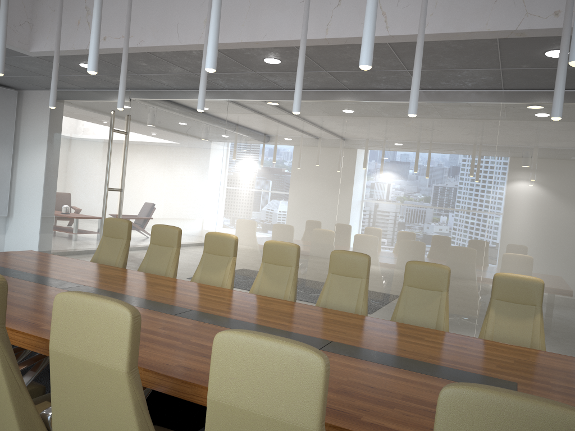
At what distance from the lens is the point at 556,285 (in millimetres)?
5939

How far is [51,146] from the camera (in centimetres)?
952

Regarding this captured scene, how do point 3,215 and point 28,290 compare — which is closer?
point 28,290

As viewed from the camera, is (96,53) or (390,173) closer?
(96,53)

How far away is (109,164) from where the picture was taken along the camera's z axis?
866cm

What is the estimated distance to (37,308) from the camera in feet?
12.0

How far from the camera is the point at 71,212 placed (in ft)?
30.5

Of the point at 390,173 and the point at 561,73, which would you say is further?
the point at 390,173

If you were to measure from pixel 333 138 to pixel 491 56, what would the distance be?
8.60ft

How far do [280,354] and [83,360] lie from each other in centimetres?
90

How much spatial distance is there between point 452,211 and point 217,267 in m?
3.09

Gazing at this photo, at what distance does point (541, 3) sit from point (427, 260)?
134 inches

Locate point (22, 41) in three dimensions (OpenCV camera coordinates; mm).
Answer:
(-3488, -2297, 6560)

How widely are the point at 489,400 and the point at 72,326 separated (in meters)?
1.61

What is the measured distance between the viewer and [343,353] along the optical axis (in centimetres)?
331

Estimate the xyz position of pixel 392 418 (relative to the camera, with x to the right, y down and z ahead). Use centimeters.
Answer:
(50, 97, 237)

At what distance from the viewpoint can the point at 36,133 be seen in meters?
9.75

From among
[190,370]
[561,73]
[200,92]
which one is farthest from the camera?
[200,92]

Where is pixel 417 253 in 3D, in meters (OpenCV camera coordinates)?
(1.73, 0.50, 6.63)

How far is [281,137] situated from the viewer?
24.6 ft

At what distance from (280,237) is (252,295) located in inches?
102

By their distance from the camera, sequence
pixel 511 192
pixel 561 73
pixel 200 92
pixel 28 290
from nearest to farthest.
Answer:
pixel 561 73 → pixel 28 290 → pixel 200 92 → pixel 511 192

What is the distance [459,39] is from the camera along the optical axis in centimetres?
453
